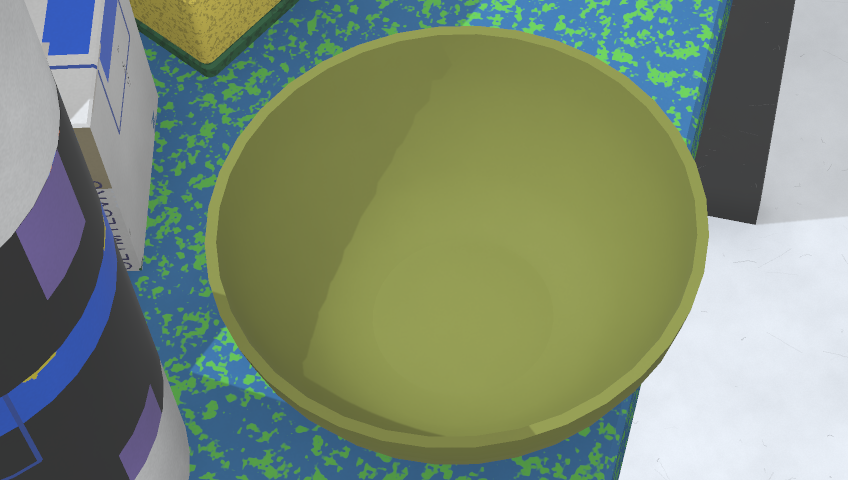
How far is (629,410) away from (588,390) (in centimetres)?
2.6

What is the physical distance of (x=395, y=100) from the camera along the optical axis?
1.687ft

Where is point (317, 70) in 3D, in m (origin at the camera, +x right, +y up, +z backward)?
(-0.029, 0.047, -0.498)

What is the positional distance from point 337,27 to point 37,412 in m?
0.217

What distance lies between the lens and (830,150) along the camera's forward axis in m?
1.307

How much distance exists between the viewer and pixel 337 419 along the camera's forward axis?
438 millimetres

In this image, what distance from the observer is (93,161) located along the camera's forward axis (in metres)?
0.481

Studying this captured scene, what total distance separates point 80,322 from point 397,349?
133mm

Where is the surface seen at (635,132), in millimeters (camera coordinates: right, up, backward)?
(58, 29, -493)

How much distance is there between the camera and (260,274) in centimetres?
49.2

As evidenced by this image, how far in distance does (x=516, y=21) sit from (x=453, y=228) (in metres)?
0.083

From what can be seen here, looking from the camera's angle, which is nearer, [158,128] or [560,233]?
[560,233]

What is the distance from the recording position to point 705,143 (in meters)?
1.213

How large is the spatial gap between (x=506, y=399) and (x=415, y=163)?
77 mm

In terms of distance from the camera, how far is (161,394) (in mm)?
457

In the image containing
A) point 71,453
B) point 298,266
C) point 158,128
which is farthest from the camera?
point 158,128

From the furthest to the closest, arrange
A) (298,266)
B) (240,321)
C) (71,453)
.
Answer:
(298,266) → (240,321) → (71,453)

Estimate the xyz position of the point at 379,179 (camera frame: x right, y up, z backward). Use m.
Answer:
(-0.013, 0.018, -0.521)

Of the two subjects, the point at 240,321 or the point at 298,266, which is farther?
the point at 298,266

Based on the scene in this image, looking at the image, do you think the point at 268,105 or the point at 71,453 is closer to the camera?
the point at 71,453

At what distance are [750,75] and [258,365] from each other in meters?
0.748

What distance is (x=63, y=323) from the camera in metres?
0.382

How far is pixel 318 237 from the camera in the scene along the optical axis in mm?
513
